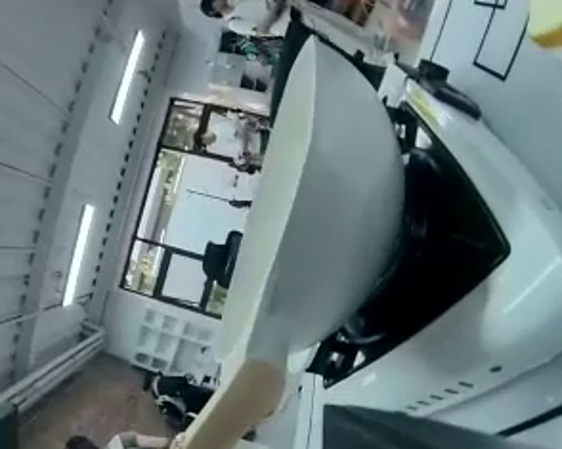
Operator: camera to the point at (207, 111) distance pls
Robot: 406.2cm.
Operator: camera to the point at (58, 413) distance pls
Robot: 196.3cm.
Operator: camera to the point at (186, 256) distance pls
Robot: 376.7cm.
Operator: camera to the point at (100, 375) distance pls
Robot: 301.7cm.
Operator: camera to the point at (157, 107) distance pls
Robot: 391.3cm.
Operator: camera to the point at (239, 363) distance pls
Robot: 13.2cm.
